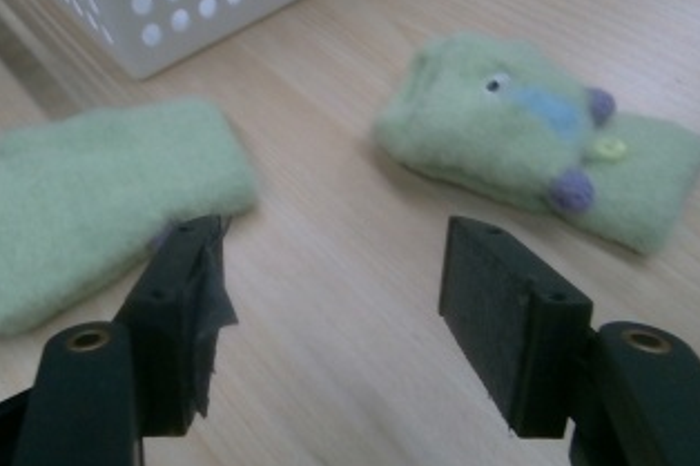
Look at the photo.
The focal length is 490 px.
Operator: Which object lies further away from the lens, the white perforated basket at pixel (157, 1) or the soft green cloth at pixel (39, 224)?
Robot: the white perforated basket
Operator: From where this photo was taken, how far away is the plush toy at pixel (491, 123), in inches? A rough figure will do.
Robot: 7in
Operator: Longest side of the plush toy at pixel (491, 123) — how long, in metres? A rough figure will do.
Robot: 0.11m
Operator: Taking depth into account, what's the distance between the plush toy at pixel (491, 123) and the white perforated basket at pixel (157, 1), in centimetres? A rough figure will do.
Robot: 14cm
